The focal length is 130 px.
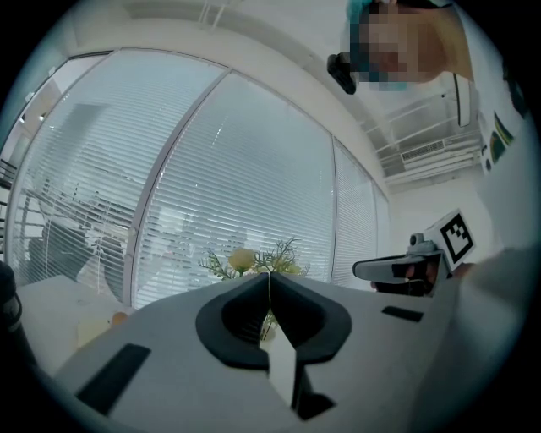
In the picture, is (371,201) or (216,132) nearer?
(216,132)

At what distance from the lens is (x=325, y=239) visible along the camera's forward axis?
816mm

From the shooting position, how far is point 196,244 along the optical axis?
448mm

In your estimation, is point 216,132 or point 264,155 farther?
point 264,155

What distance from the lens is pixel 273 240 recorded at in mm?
622

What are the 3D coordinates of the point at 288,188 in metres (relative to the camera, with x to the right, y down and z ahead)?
(0.102, -0.155, 0.714)

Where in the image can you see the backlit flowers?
(246,261)

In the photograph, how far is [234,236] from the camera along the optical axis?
0.531 meters

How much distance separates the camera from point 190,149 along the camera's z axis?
464 mm

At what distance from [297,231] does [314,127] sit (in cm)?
94.4

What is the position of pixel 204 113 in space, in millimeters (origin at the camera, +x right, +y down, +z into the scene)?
(-335, -513, 498)

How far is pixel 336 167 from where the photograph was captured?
1.028m

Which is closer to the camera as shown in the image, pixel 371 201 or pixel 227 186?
pixel 227 186

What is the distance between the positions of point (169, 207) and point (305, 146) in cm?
90.9

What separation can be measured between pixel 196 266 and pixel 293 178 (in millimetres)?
677

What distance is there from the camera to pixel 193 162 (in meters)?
0.470

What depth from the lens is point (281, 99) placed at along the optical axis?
810 millimetres

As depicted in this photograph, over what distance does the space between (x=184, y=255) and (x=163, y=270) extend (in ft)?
0.325
